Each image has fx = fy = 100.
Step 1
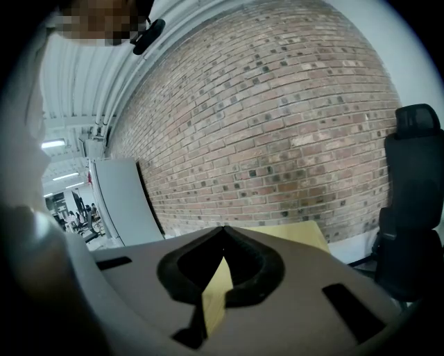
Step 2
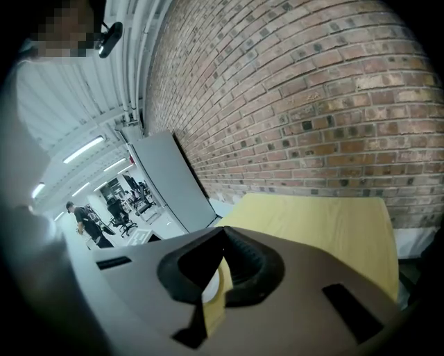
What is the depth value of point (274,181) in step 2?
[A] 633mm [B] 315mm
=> A
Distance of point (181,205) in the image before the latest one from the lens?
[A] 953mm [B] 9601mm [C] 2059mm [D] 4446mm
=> A
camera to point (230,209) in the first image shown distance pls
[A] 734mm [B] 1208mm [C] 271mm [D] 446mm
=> A
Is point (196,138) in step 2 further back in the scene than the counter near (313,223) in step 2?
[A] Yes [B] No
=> A
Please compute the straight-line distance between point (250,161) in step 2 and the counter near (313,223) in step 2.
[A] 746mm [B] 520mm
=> B
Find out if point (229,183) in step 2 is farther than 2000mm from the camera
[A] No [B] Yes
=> A
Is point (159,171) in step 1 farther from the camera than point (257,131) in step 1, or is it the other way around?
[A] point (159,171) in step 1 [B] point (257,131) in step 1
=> A
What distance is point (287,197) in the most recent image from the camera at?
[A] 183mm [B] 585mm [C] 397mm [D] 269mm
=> C
